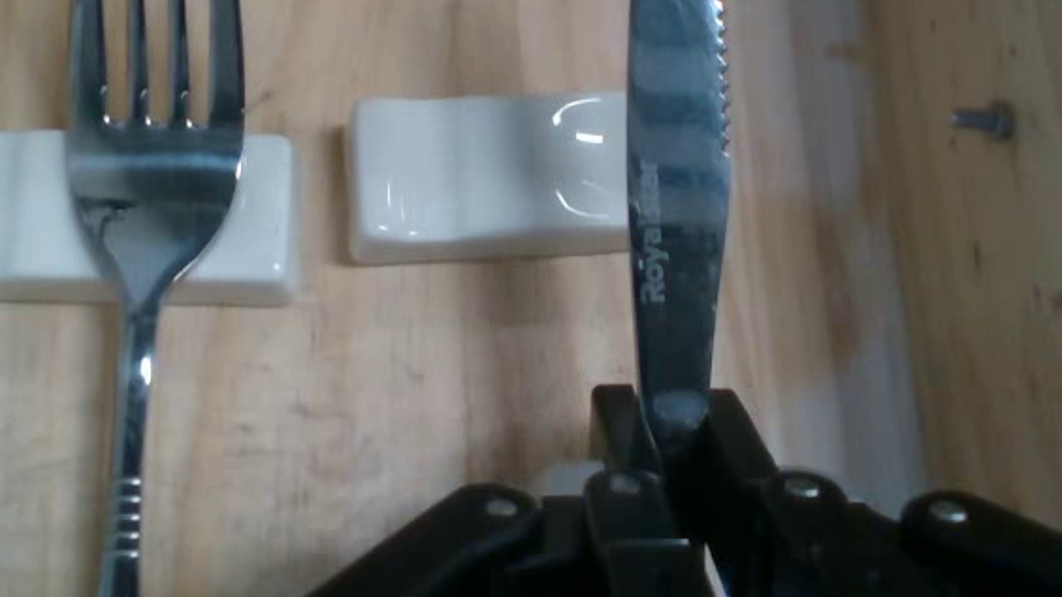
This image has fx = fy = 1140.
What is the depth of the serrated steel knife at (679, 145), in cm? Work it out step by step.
True size: about 1.4 cm
Opposite edges: (627, 145), (727, 145)
Size in the image = 727 - 627 = 100 px
Distance from the camera = focal length * true size / size in the image = 1140 * 1.4 / 100 = 16.0 cm
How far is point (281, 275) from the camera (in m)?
0.23
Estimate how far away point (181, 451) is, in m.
0.23
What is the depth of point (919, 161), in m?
0.25
